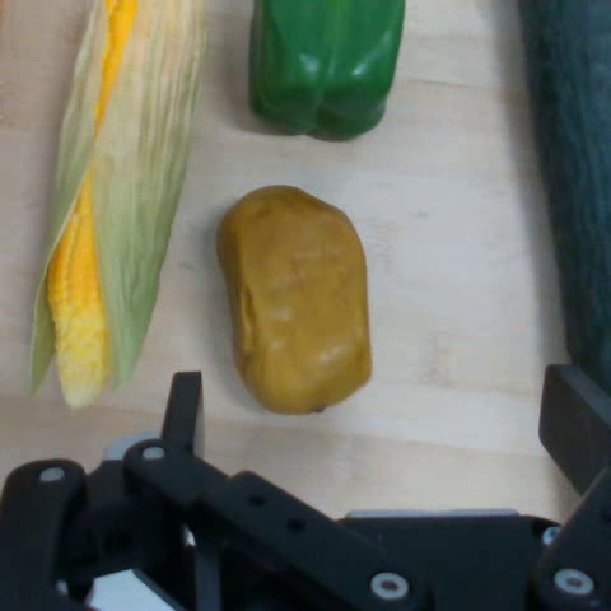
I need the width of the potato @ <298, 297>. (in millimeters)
~52 mm
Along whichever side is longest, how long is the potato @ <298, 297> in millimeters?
~91 mm
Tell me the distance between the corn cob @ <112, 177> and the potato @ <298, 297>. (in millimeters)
~85 mm
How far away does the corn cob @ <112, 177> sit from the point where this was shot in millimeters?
~296 mm
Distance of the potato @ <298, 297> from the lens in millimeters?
~284 mm
